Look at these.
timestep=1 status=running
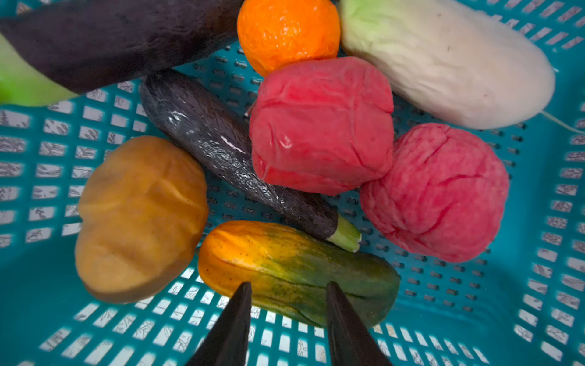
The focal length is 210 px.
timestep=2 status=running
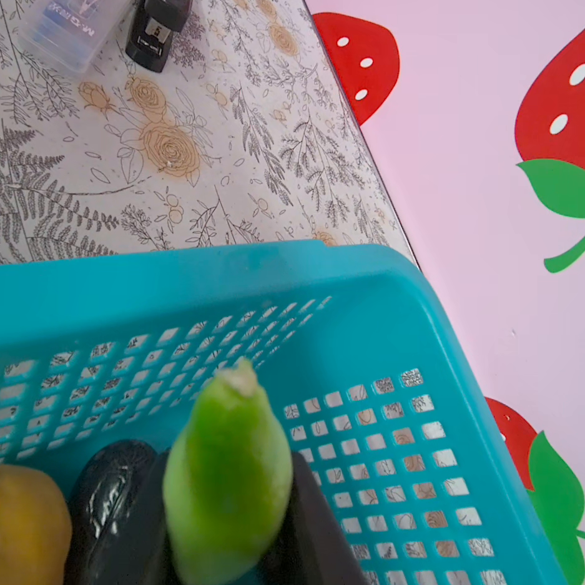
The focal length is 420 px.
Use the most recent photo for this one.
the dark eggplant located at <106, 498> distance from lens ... 14.8 cm
